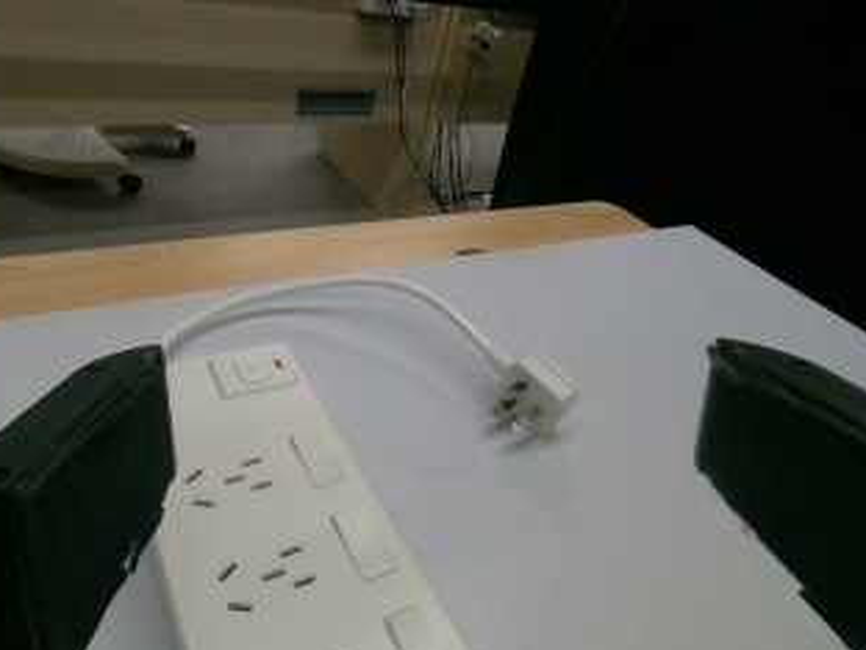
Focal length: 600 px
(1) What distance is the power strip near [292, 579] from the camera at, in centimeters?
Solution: 20.9 centimeters
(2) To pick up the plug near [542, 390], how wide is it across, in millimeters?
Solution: 36 millimeters
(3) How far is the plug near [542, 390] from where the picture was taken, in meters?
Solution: 0.306 meters
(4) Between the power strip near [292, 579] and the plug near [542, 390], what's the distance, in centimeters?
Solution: 16.0 centimeters
